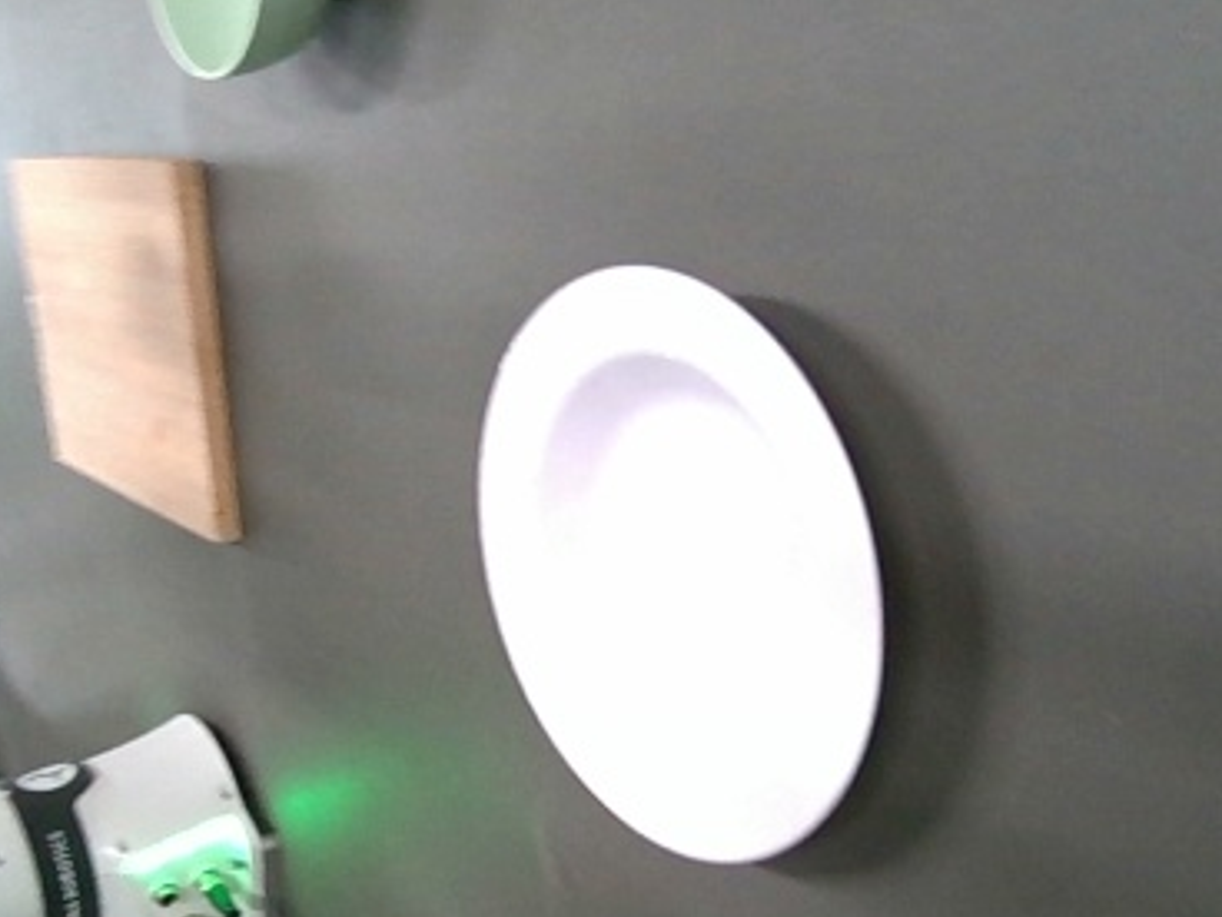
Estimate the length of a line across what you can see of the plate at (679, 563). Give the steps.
True size ≈ 21.6 cm
Opposite edges: (613, 270), (750, 863)
Size in the image = √((750 − 613)² + (863 − 270)²) = 609 px
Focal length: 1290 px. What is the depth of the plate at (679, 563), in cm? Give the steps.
Distance = focal length × true size / size in the image = 1290 × 21.6 / 609 = 45.8 cm
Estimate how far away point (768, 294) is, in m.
0.442
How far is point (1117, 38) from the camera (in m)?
0.330
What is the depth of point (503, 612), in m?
0.556
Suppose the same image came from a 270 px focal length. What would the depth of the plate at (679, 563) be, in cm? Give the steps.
Distance = focal length × true size / size in the image = 270 × 21.6 / 609 = 9.6 cm
